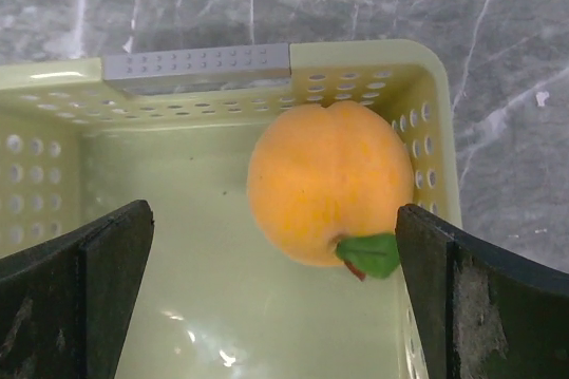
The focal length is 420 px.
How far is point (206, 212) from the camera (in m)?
0.25
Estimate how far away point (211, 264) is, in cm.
24.8
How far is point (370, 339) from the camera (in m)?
0.24
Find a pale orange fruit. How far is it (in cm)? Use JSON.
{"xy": [329, 179], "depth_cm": 17.8}
